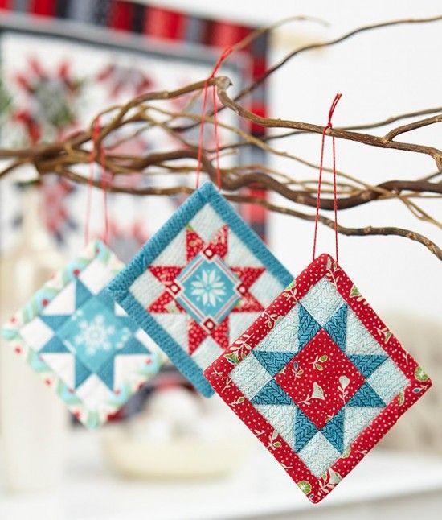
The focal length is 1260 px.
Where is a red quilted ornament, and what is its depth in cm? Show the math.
Pixel: (320, 371)
Edge pixels: (313, 500), (339, 94)
Apparent size = sqrt((339 - 313)^2 + (500 - 94)^2) = 407 px
True size ≈ 21.2 cm
Distance = focal length * true size / apparent size = 1260 * 21.2 / 407 = 65.6 cm
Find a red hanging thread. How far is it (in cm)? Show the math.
Pixel: (333, 178)
Edge pixels: (314, 258), (337, 94)
Apparent size = sqrt((337 - 314)^2 + (258 - 94)^2) = 166 px
True size ≈ 8.2 cm
Distance = focal length * true size / apparent size = 1260 * 8.2 / 166 = 62.2 cm
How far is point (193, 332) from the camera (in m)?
0.72
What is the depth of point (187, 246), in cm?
70.7
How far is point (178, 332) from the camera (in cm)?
71.8
